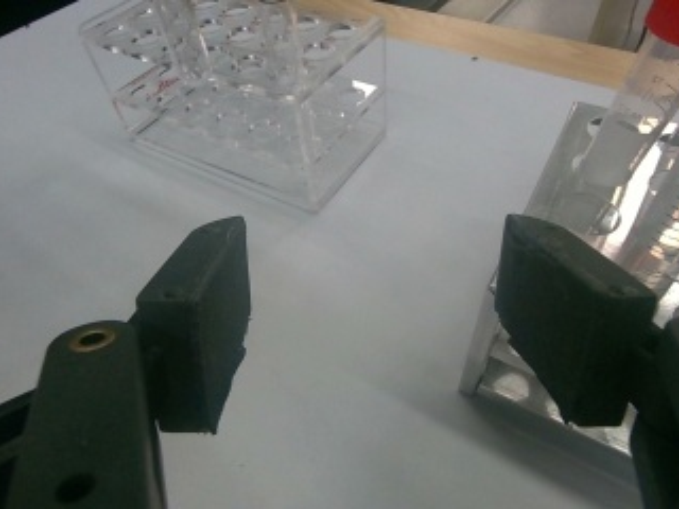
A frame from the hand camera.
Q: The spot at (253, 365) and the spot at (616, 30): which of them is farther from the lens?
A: Between the spot at (253, 365) and the spot at (616, 30), the object deeper in the scene is the spot at (616, 30).
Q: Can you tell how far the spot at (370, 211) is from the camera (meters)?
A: The distance from the camera to the spot at (370, 211) is 0.254 m.
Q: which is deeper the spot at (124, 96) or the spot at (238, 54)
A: As for the spot at (124, 96) and the spot at (238, 54), the farther away is the spot at (124, 96).
